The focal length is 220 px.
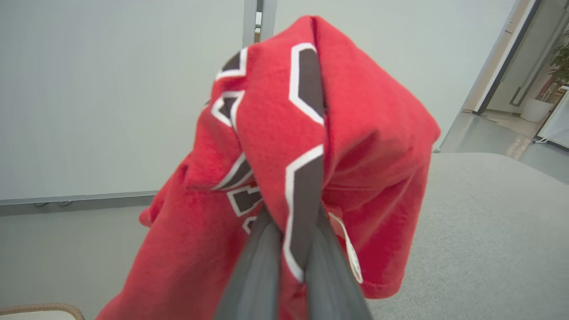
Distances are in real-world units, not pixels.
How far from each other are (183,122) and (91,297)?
1.626ft

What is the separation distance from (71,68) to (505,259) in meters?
0.962

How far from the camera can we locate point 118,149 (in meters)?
0.651

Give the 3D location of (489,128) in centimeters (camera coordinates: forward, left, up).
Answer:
(275.5, -266.8, 40.3)

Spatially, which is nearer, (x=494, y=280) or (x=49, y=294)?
(x=494, y=280)

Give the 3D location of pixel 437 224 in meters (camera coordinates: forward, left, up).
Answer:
(0.363, -0.258, -0.111)

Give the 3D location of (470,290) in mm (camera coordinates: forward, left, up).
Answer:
(269, -240, -169)

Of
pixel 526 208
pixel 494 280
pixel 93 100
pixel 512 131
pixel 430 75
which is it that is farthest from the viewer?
pixel 512 131

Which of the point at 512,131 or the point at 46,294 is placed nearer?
the point at 46,294

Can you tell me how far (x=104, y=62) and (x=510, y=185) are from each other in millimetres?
1094

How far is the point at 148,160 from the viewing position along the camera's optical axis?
2.293 ft

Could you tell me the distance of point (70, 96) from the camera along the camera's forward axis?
0.542m

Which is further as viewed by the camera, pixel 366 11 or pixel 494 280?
pixel 366 11

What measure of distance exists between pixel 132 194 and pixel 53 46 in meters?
0.475

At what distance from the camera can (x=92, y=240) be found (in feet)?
1.980

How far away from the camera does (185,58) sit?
22.98 inches

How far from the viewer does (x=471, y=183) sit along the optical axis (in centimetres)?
51.9

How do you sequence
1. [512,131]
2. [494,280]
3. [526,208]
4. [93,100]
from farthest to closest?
[512,131] > [93,100] > [526,208] > [494,280]

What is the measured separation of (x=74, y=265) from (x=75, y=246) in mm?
60

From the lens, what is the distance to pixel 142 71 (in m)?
0.567

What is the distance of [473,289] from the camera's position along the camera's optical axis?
10.64 inches

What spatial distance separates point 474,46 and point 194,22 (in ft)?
3.396

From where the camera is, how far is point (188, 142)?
70.9 cm
